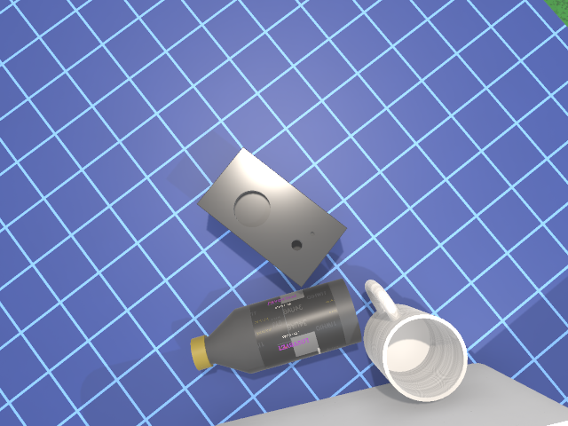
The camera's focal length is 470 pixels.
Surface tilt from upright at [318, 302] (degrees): 54°
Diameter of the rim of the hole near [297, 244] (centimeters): 1.0 cm
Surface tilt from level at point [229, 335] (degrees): 39°
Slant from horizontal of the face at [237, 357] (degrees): 36°
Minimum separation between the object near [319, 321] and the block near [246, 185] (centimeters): 0.5 cm
